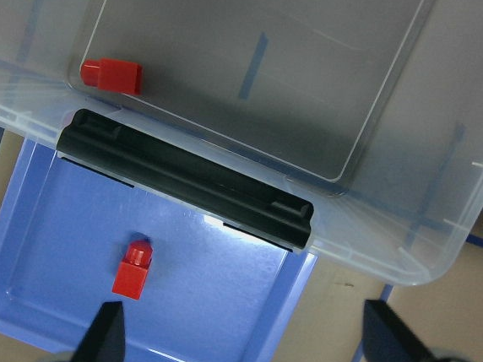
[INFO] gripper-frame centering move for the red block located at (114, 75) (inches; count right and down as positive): [-4, -5]
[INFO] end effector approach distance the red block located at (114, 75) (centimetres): 24
